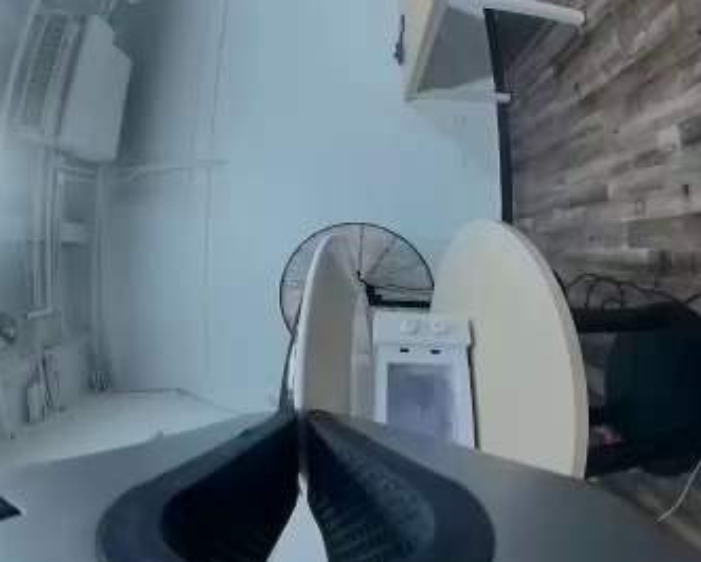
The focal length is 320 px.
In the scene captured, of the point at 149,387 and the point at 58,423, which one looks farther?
the point at 149,387

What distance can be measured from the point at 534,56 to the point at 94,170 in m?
3.321

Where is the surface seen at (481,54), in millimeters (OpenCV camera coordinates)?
(1025, -1659, 2019)

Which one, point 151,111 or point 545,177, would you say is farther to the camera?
point 151,111

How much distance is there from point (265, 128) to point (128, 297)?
5.625 feet

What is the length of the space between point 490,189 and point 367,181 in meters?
0.859

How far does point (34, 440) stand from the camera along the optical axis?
127.9 centimetres

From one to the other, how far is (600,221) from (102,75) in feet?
10.455

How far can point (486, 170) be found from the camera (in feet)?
6.932

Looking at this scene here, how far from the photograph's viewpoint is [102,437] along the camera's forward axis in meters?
1.522

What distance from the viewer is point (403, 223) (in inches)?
83.90

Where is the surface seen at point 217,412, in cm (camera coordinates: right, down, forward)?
(-93.5, 95.9, 209.8)

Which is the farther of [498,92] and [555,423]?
[498,92]

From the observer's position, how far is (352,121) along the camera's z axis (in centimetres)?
209.2

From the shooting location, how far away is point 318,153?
2110mm

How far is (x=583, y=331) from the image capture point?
0.907 meters

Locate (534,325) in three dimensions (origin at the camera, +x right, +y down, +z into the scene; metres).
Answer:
(0.327, 0.080, 0.539)

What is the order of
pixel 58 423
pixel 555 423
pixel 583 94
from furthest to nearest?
pixel 58 423 → pixel 583 94 → pixel 555 423

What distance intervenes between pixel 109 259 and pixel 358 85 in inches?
93.89

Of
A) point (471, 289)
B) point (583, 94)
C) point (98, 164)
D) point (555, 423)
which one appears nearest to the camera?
point (555, 423)

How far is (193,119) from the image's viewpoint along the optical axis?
2102mm

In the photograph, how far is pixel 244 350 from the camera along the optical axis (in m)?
2.208

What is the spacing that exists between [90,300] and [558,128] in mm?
3424
